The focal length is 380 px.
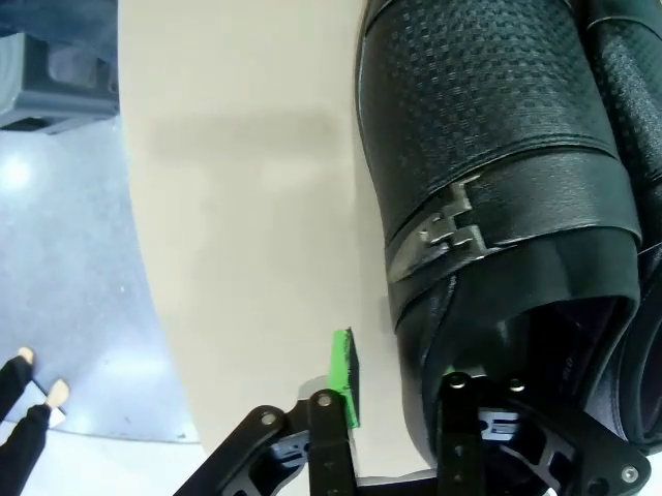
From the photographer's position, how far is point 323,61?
0.147 meters

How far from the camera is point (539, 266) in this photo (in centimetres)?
8.8

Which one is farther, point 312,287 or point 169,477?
point 169,477

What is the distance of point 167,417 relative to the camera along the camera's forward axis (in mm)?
1325

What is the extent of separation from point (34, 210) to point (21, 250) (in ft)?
0.618

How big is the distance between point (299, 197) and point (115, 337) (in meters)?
1.323

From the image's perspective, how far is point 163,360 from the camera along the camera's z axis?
1227 millimetres

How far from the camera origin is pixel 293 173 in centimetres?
16.2

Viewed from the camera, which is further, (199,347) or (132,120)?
(199,347)

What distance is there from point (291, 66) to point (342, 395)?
0.130m

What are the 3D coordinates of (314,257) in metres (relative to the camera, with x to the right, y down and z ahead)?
(-0.009, 0.002, 0.176)

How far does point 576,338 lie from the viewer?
0.367 ft

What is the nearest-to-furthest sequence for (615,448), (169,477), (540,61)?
(615,448)
(540,61)
(169,477)

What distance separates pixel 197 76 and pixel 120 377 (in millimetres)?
1460

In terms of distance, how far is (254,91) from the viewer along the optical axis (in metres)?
0.149

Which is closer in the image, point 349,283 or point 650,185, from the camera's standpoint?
point 650,185

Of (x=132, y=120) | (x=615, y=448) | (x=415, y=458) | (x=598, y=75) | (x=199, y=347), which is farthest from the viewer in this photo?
(x=415, y=458)

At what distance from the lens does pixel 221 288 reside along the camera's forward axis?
17.7 centimetres

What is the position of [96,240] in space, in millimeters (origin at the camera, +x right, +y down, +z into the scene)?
(-773, -47, 1058)

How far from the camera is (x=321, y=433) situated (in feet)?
0.297

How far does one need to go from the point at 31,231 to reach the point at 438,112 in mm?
1437

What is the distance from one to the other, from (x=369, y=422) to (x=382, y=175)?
155 mm

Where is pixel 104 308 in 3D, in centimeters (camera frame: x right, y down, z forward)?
(-80.3, 18.9, 114.3)
